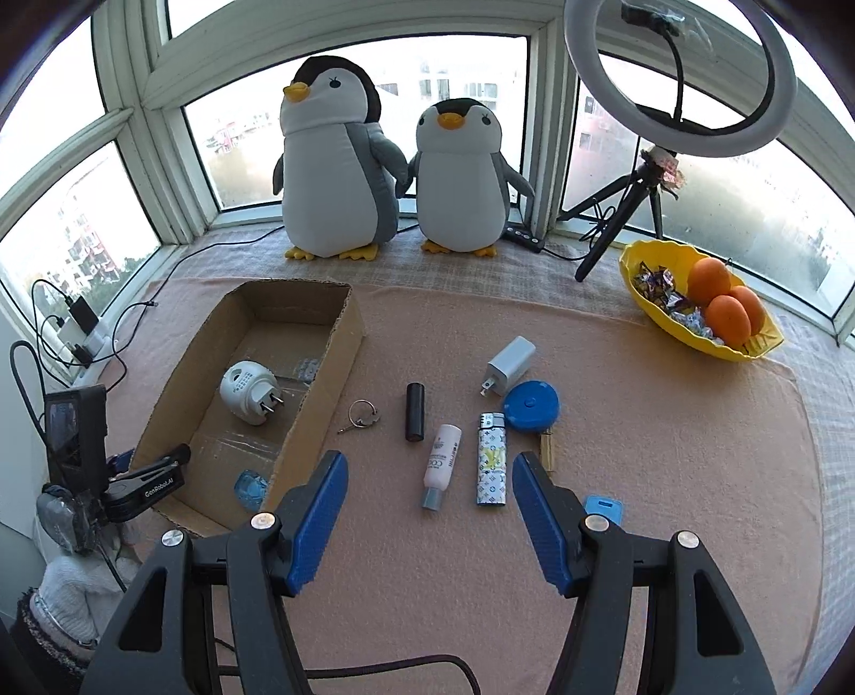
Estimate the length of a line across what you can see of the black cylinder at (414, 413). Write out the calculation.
True size ≈ 5.5 cm
Endpoints: (414, 442), (415, 382)
Size in the image = √((415 − 414)² + (442 − 382)²) = 60 px
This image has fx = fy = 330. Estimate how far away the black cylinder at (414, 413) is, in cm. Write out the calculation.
Depth = focal length × true size / size in the image = 330 × 5.5 / 60 = 30.2 cm
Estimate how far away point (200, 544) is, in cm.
6.4
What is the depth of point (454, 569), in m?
0.219
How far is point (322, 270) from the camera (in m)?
0.436
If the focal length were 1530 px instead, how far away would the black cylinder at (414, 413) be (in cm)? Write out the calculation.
Depth = focal length × true size / size in the image = 1530 × 5.5 / 60 = 140.2 cm
